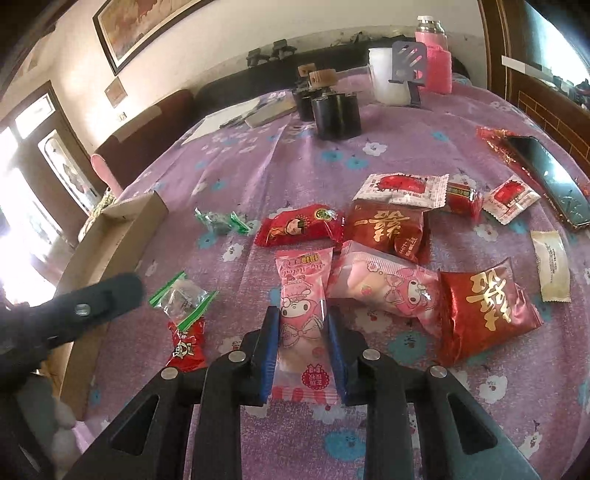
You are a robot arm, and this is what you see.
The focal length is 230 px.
In this image, the depth of the pink cartoon-printed snack packet seen at (x=302, y=314) is roughly 11.6 cm.
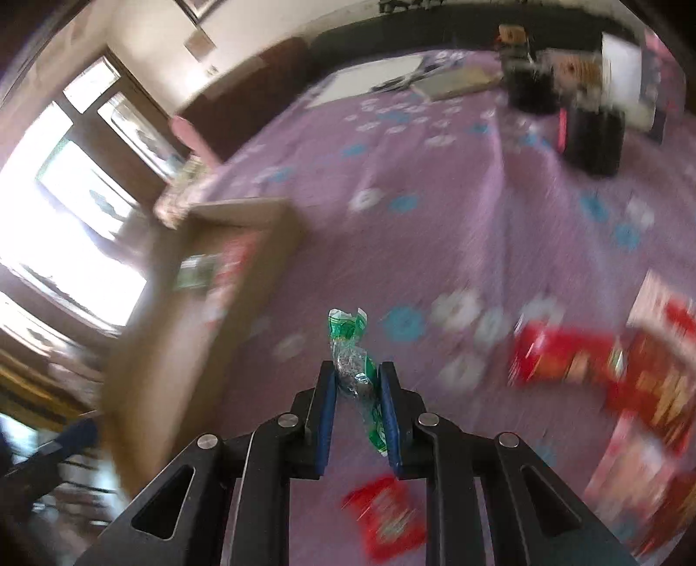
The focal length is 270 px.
In this image, the depth of the surface at (x=276, y=137) is roughly 35.4 cm.
